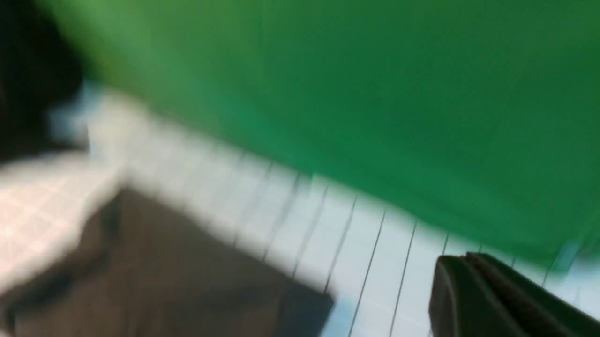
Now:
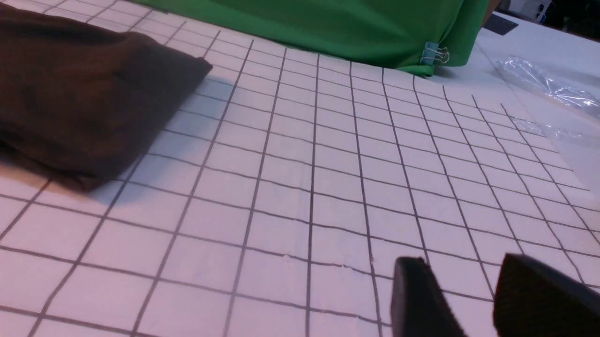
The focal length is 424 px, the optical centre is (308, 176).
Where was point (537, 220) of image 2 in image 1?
out of view
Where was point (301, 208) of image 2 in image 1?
out of view
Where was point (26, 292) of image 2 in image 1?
out of view
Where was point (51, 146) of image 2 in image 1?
out of view
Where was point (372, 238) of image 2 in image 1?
out of view
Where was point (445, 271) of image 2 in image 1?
out of view
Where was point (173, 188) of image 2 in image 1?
out of view
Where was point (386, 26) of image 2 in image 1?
[521, 222]
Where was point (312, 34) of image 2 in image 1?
[441, 214]
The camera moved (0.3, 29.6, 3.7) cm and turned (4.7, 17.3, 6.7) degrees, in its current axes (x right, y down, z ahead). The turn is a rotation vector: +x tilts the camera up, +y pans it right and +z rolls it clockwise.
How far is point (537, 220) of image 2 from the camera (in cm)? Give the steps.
Same point in image 1: out of view, so can't triangulate
Depth by eye ≈ 41.6 cm
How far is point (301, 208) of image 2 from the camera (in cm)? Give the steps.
Same point in image 1: out of view, so can't triangulate
Depth by eye ≈ 35.1 cm
